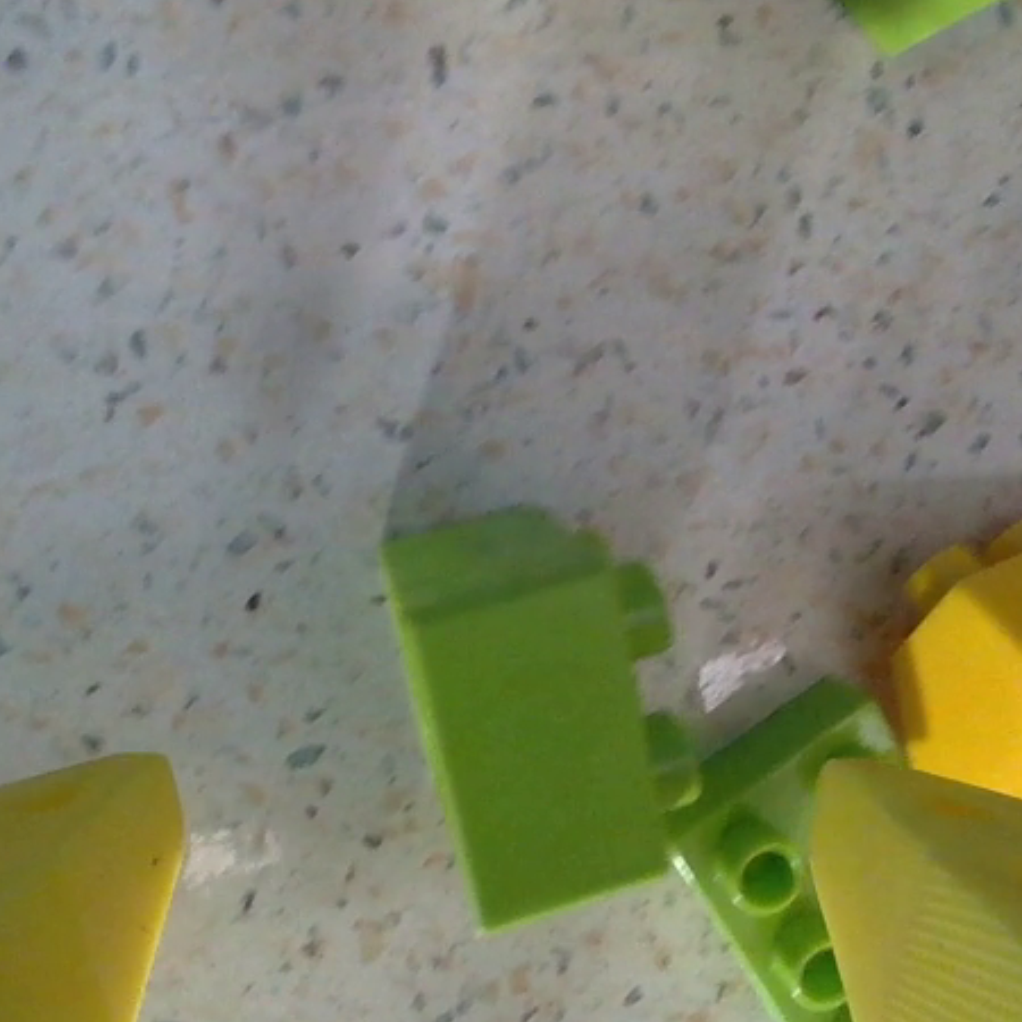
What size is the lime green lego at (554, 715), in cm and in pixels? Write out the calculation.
Physical size: about 4.1 cm
Edge pixels: (501, 511), (601, 894)
Apparent size = sqrt((601 - 501)^2 + (894 - 511)^2) = 396 px
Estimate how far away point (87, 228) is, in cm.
9.5
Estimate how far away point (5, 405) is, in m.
0.096
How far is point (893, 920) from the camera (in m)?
0.075
